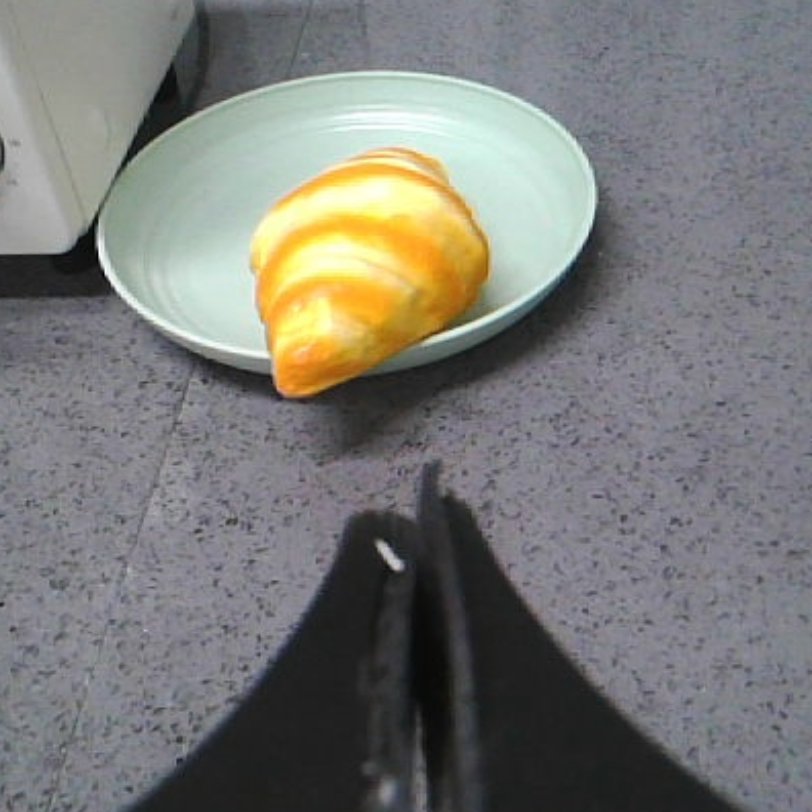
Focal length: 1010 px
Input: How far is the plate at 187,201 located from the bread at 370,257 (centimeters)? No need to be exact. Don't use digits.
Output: fifteen centimetres
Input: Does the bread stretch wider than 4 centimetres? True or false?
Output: true
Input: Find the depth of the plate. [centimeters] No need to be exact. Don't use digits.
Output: forty-four centimetres
